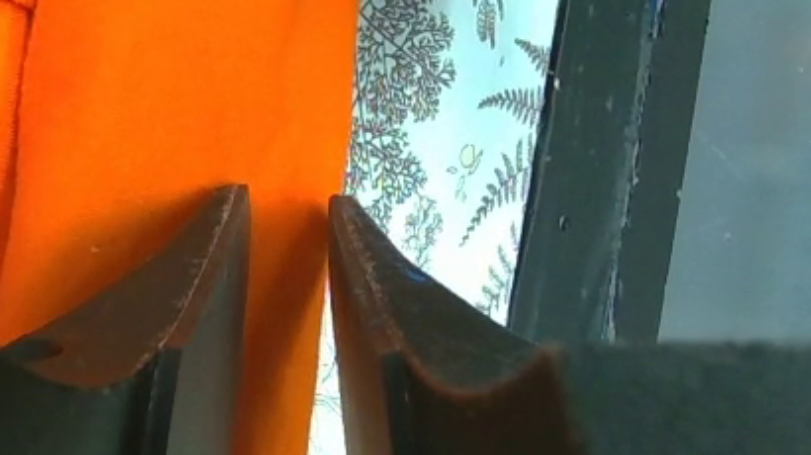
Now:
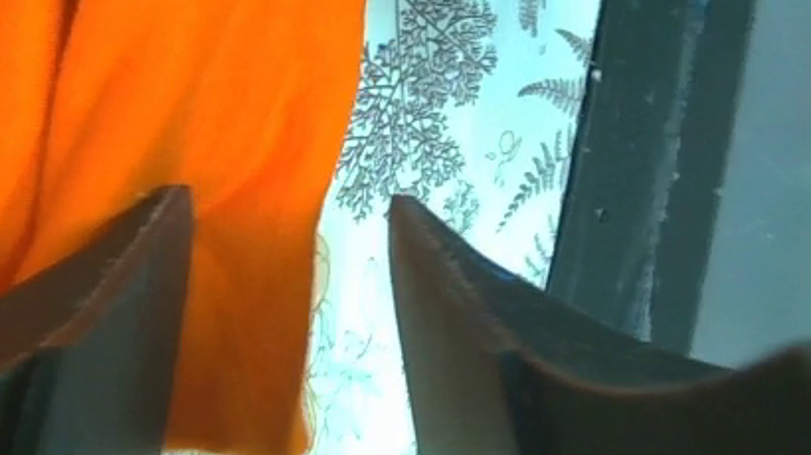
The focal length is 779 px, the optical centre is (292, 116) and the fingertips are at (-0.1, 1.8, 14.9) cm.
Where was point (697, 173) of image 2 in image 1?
[656, 176]
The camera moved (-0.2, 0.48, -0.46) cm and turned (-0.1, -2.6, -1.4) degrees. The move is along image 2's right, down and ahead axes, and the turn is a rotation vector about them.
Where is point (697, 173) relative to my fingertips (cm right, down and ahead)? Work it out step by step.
Match in image 1: (656, 176)
Lens distortion: small
Corrected for the turn = (656, 176) rotated by (0.1, 2.6, 1.4) degrees = (698, 185)
Shift in y = 185 - 173 = 12 px
Pixels from centre = 185 - 116 = 69 px
Depth = (focal length * move down - pixels from centre * move ahead) / shift = (779 * 0.48 - 69 * (-0.46)) / 12 = (373.92 - (-31.74)) / 12 = 405.66 / 12 = 33.8 cm
Right of the camera = (x - centre x) * depth / focal length = (697 - 292) * 33.8 / 779 = 17.6 cm
Down from the camera = (y - centre y) * depth / focal length = (173 - 116) * 33.8 / 779 = 2.5 cm
From the fingertips = (right, down, depth) - fingertips = (17.6, 2.5, 33.8) - (-0.1, 1.8, 14.9) = (17.7, 0.7, 18.9) cm
Between the fingers? no
